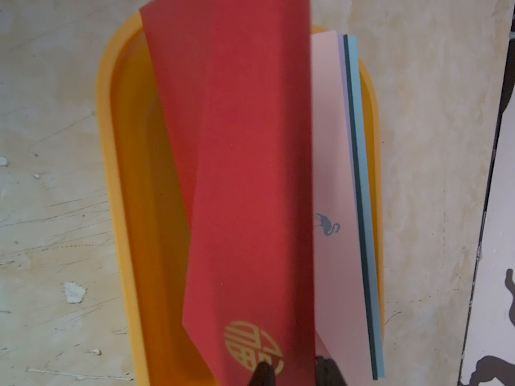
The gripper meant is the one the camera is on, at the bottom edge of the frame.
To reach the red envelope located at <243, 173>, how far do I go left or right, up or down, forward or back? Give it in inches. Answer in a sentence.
I'd say 0.6 in left, 2.5 in up and 0.6 in forward.
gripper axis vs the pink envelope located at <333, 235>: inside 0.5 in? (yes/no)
No
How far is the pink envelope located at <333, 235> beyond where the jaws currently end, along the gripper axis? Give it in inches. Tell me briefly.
3.6 in ahead.
